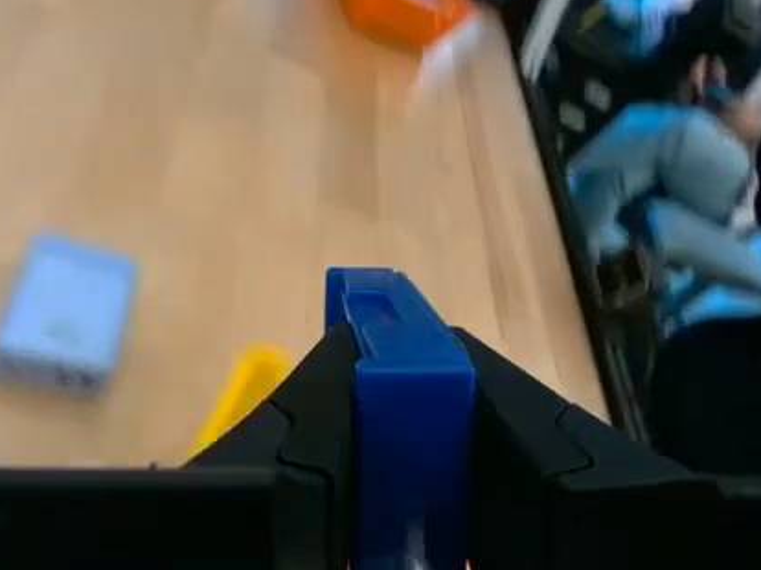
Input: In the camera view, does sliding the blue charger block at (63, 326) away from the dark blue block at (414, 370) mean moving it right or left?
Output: left
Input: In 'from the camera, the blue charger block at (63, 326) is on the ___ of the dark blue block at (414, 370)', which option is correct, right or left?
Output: left
